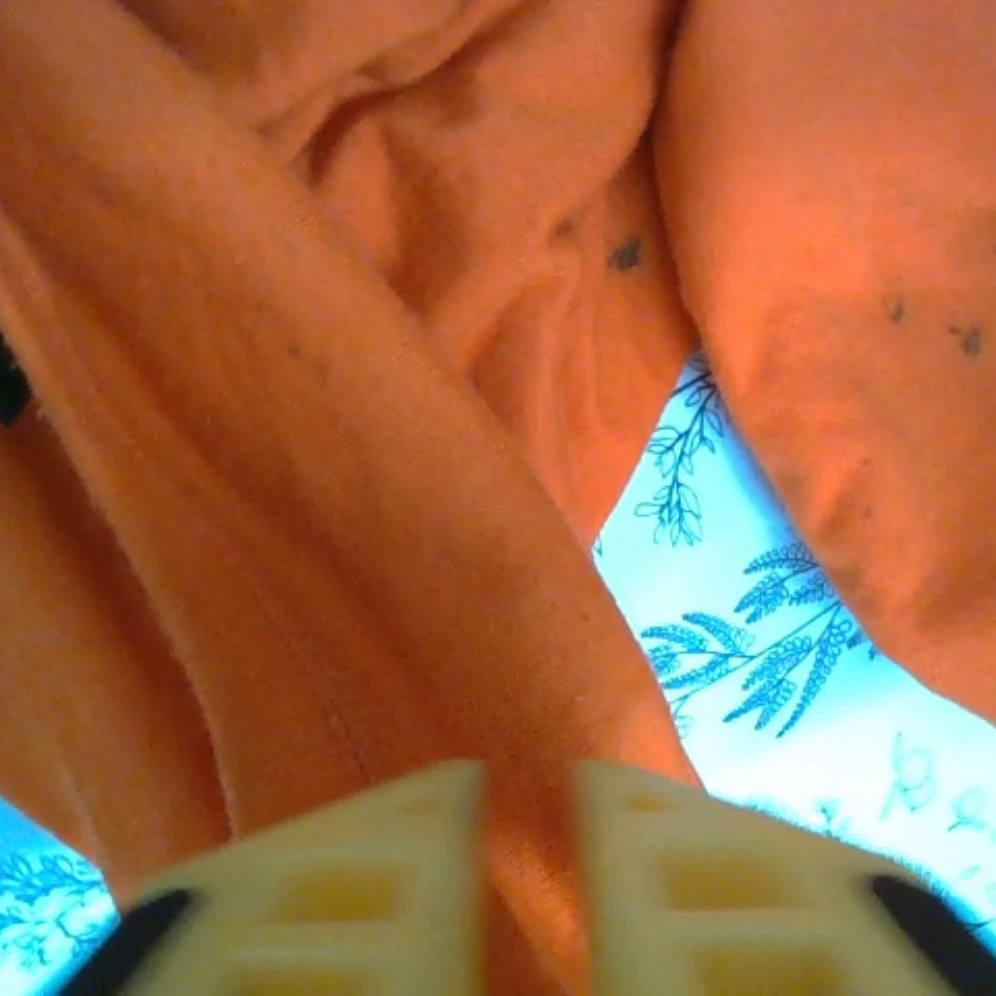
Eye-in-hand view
- How far must the jaws travel forward to reach the level of the orange cloth near x=467, y=623? (in metres) Leave out the unit.
= 0.013
- In tool terms, how much left/right and up/down until the tool tip points at the orange cloth near x=467, y=623? (in metres)
= 0.008 left and 0.015 up
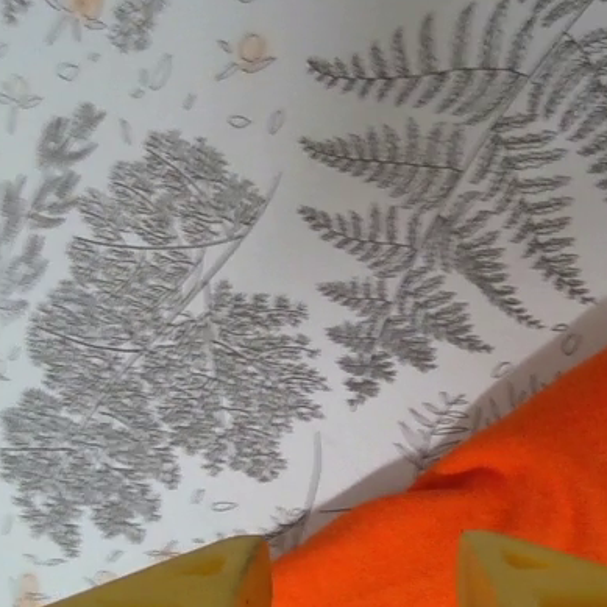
- How far must the jaws travel forward to reach the level of the printed cloth near x=166, y=267? (in metres) Leave out the unit.
= 0.106
- In tool terms, how much left/right and up/down until the tool tip points at the printed cloth near x=166, y=267? (in metres)
= 0.058 left and 0.011 up
